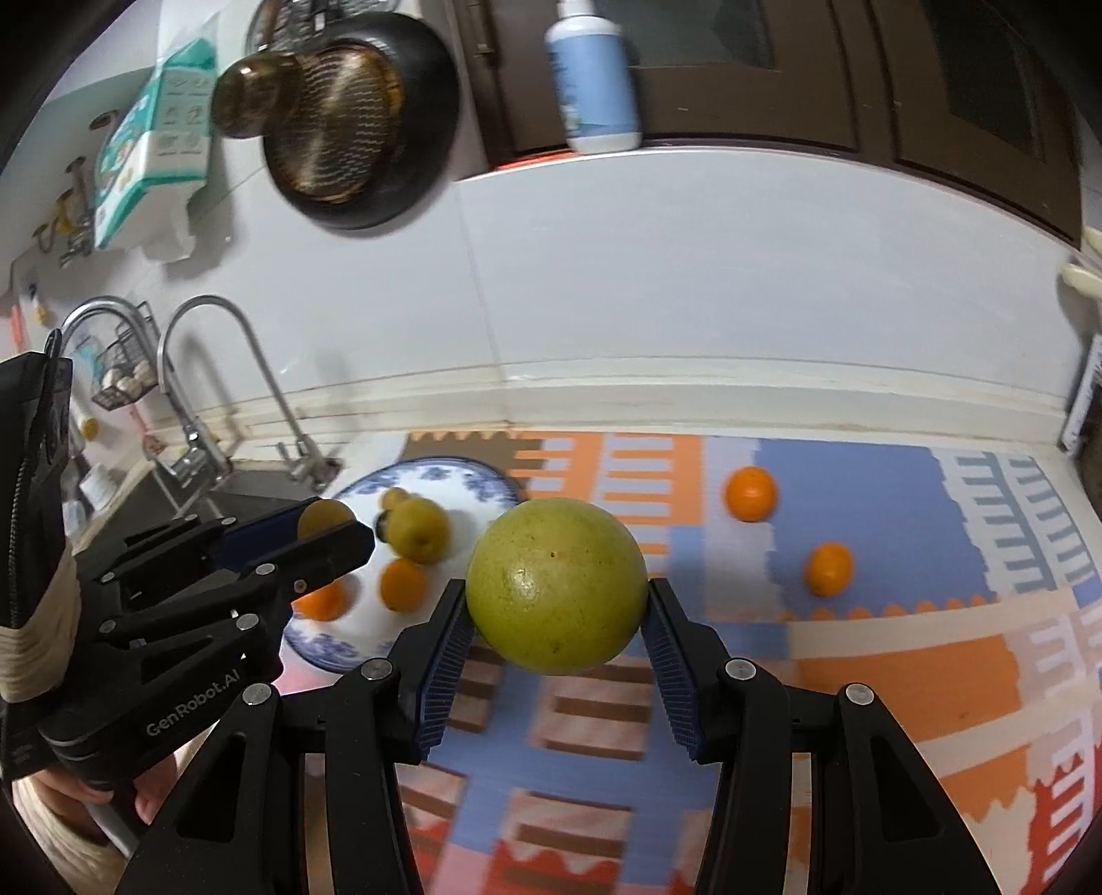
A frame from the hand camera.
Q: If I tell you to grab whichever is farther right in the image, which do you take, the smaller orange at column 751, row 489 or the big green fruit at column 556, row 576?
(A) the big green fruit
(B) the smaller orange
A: B
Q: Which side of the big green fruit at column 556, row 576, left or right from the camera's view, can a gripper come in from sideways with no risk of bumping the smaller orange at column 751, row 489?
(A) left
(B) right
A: A
